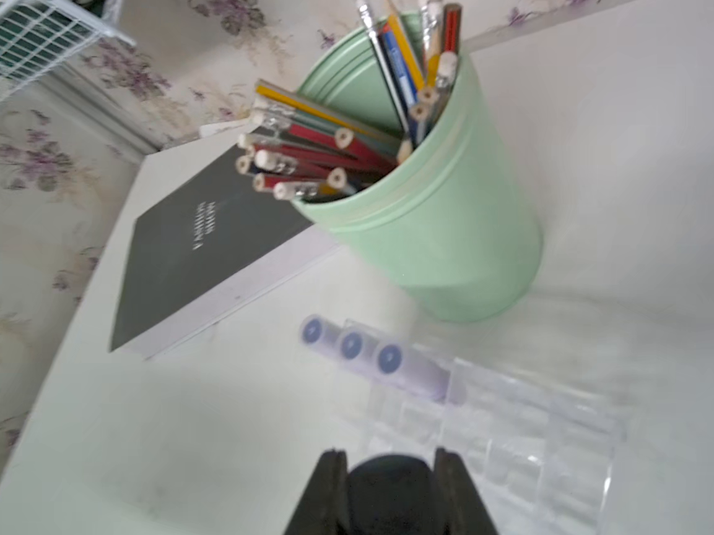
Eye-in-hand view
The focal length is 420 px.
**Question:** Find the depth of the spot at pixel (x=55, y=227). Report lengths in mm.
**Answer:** 612 mm

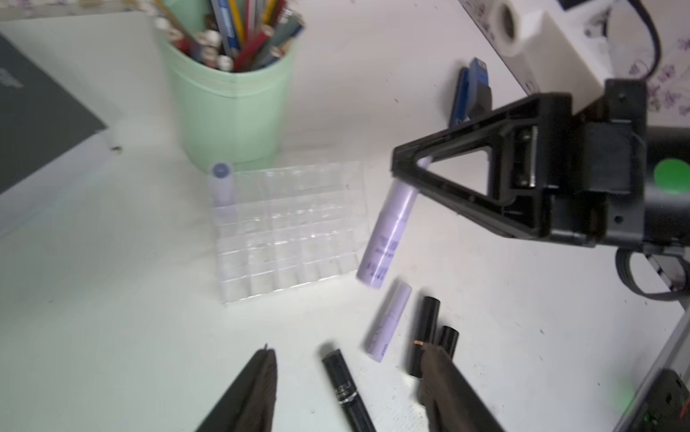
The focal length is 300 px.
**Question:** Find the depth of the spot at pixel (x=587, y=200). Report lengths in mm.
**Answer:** 122 mm

